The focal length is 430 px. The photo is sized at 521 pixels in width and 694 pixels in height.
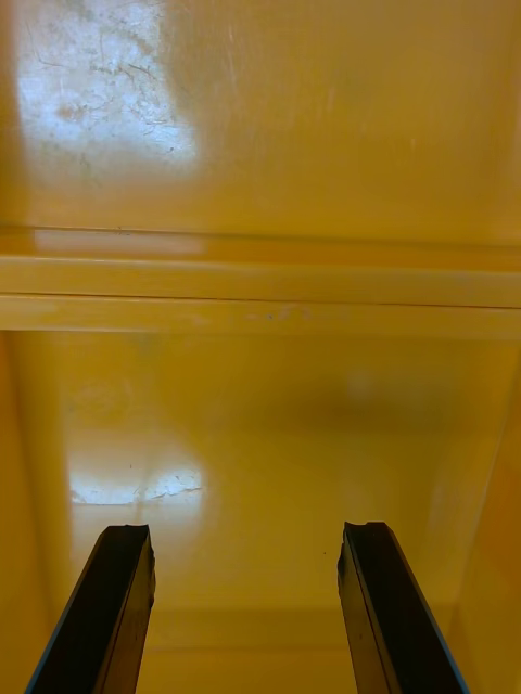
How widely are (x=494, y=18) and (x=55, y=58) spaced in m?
0.207

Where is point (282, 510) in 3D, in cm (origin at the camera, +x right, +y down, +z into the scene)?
(2.2, 11.6, 28.4)

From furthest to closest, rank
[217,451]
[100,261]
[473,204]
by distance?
[217,451] > [473,204] > [100,261]

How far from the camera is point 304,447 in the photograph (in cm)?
26.9

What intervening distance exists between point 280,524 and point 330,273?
0.194 m

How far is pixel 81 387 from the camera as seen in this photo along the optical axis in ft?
0.820

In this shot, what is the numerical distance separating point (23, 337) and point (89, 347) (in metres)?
0.037

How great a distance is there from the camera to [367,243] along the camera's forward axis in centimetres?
23.0

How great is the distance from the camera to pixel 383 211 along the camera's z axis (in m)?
0.226

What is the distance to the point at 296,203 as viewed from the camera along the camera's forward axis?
223 millimetres

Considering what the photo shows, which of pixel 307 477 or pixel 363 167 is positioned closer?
pixel 363 167

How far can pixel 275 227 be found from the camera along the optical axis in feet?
0.741

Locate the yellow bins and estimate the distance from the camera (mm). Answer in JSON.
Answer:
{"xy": [262, 163], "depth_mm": 216}

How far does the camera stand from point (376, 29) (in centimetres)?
19.9

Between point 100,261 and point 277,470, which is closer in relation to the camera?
point 100,261

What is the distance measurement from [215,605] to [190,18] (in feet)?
1.189

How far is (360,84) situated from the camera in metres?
0.206

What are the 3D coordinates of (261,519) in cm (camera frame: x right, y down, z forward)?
(0.7, 12.4, 28.6)
